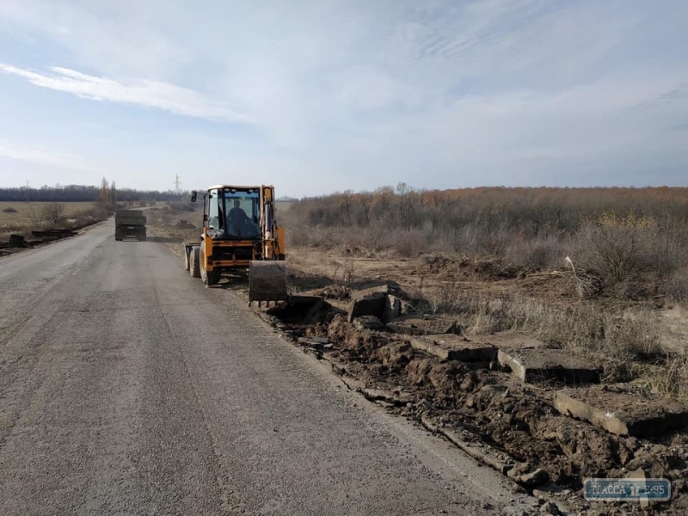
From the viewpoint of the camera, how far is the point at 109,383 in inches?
255

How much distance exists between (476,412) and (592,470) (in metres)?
1.52

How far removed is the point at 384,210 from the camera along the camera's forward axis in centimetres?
4375

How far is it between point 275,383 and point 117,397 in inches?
73.8

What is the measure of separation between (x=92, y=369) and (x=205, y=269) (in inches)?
344

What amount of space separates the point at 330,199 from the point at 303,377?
161ft

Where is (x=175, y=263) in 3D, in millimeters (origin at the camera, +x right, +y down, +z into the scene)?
(-7382, 244, 22328)

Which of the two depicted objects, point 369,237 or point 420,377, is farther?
point 369,237

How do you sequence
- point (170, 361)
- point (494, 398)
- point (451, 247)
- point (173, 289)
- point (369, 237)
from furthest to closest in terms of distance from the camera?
point (369, 237) → point (451, 247) → point (173, 289) → point (170, 361) → point (494, 398)

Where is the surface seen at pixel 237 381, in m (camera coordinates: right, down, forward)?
(-1.38, 1.61, 6.66)

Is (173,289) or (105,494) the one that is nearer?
(105,494)

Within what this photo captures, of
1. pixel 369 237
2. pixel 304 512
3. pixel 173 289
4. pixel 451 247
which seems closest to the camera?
pixel 304 512

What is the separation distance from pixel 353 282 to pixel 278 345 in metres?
7.06

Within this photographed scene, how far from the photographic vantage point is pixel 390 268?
20.4 m

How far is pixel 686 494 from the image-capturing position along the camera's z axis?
399 cm

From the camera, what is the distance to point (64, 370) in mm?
6973

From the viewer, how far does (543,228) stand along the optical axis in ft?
95.8

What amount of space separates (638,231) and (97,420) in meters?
15.1

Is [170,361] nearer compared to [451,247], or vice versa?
[170,361]

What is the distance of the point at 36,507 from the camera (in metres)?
3.73

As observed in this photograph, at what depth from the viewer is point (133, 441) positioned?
4.84m

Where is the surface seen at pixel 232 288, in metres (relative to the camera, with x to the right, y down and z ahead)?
(-3.34, 0.91, 15.31)

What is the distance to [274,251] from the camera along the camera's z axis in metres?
14.3
